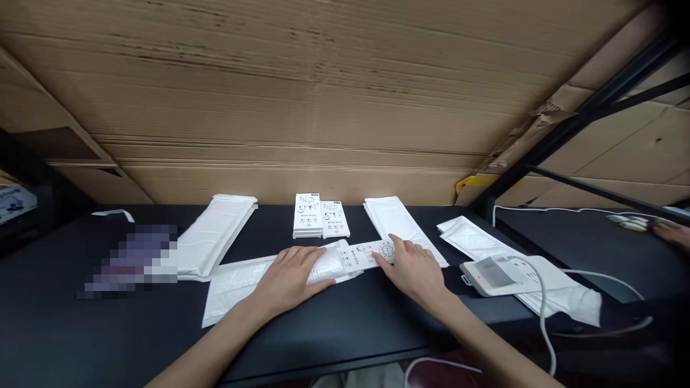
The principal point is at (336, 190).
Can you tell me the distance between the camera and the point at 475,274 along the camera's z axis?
0.336m

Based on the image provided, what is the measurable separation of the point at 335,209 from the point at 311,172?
0.154 meters

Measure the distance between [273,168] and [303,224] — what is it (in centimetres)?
20.1

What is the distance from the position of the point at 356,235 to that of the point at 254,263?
0.283m

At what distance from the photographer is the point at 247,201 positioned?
0.439 m

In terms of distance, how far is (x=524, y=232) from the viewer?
0.539 metres

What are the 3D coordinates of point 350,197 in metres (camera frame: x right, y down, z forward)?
(0.045, 0.030, 0.523)

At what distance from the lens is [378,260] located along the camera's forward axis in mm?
326

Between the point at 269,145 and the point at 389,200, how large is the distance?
1.256 feet

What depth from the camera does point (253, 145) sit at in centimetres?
37.5

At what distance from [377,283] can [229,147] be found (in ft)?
1.587

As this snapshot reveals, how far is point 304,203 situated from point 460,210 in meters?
0.573

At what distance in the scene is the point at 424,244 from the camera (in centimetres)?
38.9

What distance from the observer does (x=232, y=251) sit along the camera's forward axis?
351 mm

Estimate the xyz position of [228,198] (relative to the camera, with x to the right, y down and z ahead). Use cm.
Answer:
(-28.4, 3.0, 43.6)

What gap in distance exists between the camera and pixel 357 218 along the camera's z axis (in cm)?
53.9

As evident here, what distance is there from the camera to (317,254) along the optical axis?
30.1cm

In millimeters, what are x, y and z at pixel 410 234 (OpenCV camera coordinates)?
(184, 144, 411)
